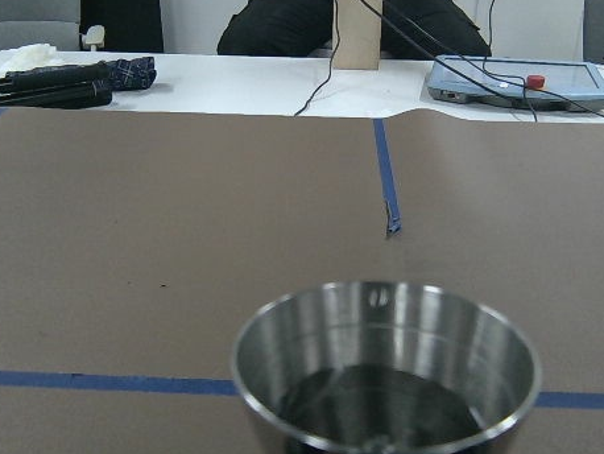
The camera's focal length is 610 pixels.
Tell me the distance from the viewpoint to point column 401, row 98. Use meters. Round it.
1.05 m.
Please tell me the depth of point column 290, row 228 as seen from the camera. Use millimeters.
436 mm.
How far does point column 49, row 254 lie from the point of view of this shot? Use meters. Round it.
0.41 m.
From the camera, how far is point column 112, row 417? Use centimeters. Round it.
28 cm.
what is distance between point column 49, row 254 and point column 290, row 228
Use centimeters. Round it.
16 cm.
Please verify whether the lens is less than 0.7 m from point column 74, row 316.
Yes.
